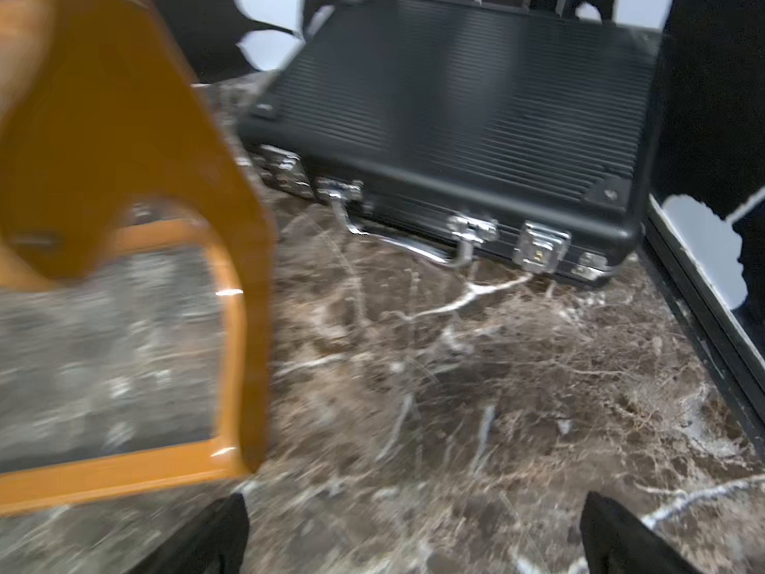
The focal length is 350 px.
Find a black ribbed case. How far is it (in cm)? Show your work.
Position in the image: (487, 113)
Edge pixels: (258, 99), (651, 161)
Apparent span = √((651 − 258)² + (161 − 99)²) = 398 px
Physical span ≈ 28.2 cm
Distance from the camera = focal length × physical span ÷ apparent span = 350 × 28.2 ÷ 398 = 24.8 cm
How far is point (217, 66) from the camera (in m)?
0.402
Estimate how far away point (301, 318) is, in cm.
26.1
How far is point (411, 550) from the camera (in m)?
0.194
